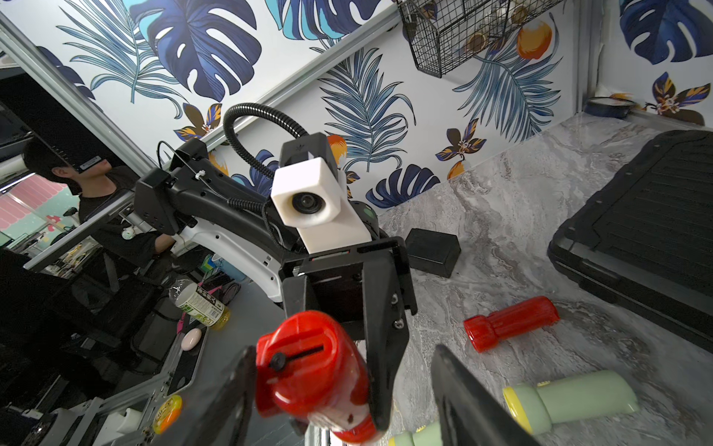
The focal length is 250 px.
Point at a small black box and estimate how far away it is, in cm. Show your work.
Pixel: (432, 248)
Endpoints: (425, 271), (437, 232)
Apparent span = √((437 - 425)² + (271 - 232)²) = 41 px
Real span ≈ 8.1 cm
Depth = focal length · real span / apparent span = 250 · 8.1 / 41 = 49.4 cm
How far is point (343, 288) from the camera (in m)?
0.177
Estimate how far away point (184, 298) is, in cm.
64.3
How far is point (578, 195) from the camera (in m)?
0.480
